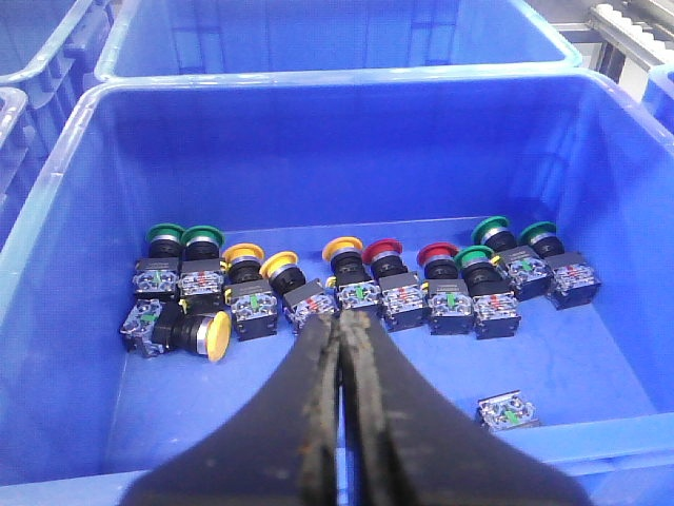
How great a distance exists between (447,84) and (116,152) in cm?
27.8

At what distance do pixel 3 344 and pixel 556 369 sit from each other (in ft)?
1.231

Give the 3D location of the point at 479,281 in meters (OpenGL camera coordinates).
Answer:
(0.123, -0.045, -0.447)

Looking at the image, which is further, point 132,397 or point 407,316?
point 407,316

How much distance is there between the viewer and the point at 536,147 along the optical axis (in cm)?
49.7

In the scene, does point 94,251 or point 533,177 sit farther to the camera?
point 533,177

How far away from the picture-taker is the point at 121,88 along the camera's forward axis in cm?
40.4

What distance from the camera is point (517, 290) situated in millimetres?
453

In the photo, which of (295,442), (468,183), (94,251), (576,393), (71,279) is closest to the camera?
(295,442)

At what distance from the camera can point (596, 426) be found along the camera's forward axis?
217 mm

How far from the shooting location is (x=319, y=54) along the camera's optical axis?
28.60 inches

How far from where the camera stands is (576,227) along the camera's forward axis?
48.1cm

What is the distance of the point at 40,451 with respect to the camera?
265mm

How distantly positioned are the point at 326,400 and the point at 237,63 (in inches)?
27.57

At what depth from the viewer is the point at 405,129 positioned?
46.2cm

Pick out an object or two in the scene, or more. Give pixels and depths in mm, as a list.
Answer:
- blue crate [63,190]: 320 mm
- loose contact block [509,412]: 360 mm

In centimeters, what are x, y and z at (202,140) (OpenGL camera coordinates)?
(-11.5, 7.6, -44.3)

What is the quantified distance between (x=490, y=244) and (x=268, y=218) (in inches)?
8.44
